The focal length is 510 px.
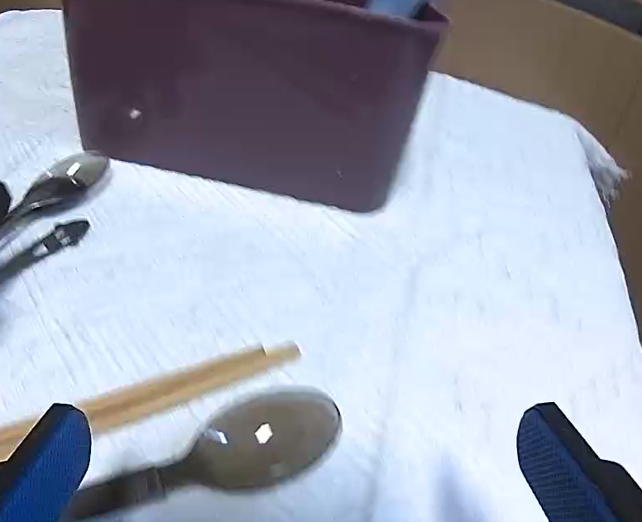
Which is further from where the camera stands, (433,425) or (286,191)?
(286,191)

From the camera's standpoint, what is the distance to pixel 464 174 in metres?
0.30

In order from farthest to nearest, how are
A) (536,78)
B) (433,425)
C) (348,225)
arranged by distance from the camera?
1. (536,78)
2. (348,225)
3. (433,425)

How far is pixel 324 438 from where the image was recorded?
0.16 metres

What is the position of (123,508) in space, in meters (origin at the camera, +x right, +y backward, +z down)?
(-0.063, -0.141, 0.079)

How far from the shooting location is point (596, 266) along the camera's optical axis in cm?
26.0

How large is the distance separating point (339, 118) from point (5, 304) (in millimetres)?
168

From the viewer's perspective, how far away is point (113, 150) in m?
0.26

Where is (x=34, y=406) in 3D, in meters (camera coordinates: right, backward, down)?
(-0.103, -0.158, 0.053)

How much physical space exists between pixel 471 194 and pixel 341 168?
0.297 feet

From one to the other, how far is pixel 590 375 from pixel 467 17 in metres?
0.30

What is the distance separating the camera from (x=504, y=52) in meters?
0.39

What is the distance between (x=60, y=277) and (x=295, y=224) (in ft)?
0.37

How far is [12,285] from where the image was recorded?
7.60 inches

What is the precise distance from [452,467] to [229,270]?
0.12 metres

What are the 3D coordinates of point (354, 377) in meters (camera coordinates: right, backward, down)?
(0.013, -0.191, 0.044)

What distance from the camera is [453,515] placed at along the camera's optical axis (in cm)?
15.6

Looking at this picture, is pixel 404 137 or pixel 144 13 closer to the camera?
pixel 144 13

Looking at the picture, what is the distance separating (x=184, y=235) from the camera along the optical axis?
0.23 meters

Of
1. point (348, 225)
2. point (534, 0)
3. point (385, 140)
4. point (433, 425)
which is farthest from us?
point (534, 0)

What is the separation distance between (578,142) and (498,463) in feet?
0.97

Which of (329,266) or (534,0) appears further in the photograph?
(534,0)

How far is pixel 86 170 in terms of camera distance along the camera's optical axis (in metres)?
0.24
